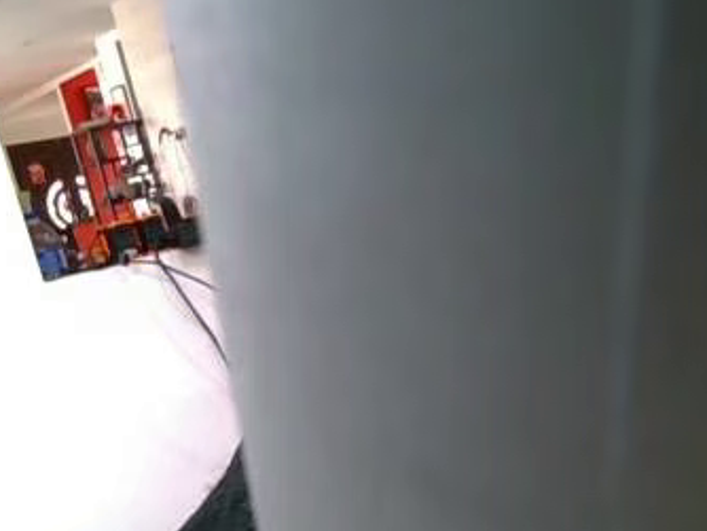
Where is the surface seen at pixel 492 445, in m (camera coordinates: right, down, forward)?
(0.009, 0.011, 0.051)

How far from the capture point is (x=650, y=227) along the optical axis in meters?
0.044

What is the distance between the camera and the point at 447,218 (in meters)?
0.048

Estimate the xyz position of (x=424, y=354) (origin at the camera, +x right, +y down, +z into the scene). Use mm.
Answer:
(4, 5, 51)

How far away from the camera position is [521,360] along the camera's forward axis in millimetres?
49

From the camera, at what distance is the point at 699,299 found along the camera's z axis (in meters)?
0.045

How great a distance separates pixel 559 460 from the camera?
50 mm

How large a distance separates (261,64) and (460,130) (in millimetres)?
14

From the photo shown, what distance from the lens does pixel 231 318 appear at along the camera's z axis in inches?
2.46

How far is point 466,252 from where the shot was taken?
0.048 metres

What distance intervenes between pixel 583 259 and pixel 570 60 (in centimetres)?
1.1

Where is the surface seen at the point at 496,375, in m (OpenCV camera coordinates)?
(0.008, 0.007, 0.050)

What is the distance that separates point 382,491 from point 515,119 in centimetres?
2.7

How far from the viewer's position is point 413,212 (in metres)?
0.049

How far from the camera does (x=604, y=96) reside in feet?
0.141
